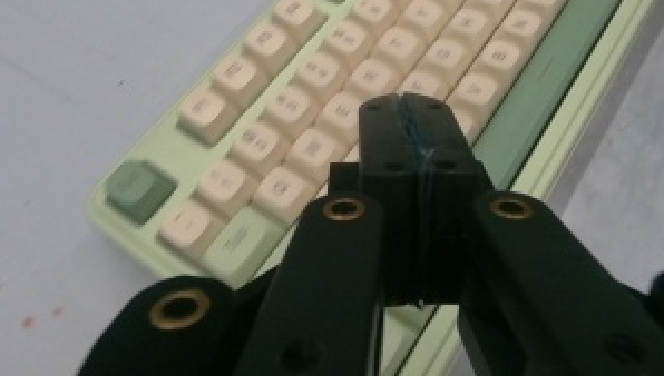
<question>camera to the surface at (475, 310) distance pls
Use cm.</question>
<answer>8.3cm</answer>
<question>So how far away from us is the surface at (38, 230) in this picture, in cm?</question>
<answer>22.4cm</answer>
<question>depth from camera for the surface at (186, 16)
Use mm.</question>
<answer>270mm</answer>
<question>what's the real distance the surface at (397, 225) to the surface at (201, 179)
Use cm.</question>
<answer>10.5cm</answer>
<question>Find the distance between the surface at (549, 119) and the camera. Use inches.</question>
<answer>7.0in</answer>
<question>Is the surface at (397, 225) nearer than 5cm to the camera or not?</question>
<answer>no</answer>
